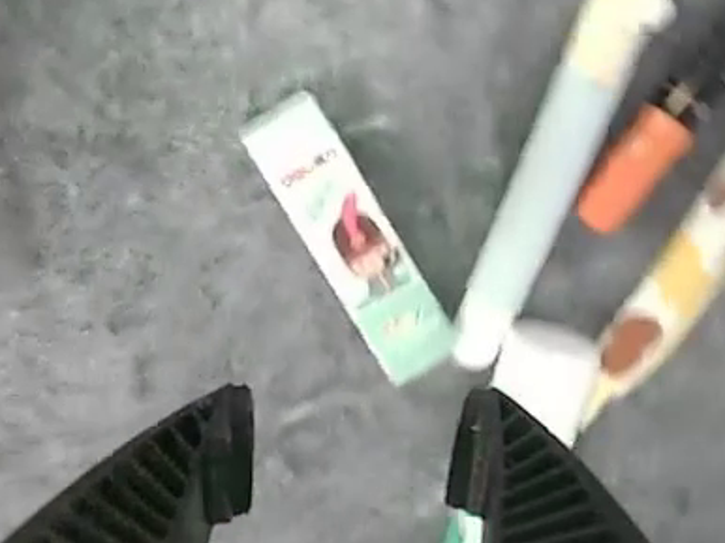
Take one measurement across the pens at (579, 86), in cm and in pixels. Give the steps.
Physical span ≈ 1.5 cm
Edge pixels: (552, 76), (618, 102)
Apparent span = √((618 − 552)² + (102 − 76)²) = 71 px
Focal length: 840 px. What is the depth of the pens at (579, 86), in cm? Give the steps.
Depth = focal length × physical span / apparent span = 840 × 1.5 / 71 = 17.7 cm
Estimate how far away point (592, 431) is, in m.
0.200
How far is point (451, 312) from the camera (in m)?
0.191
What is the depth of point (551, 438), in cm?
11.9
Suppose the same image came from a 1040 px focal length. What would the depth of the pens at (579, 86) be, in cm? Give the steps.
Depth = focal length × physical span / apparent span = 1040 × 1.5 / 71 = 22.0 cm
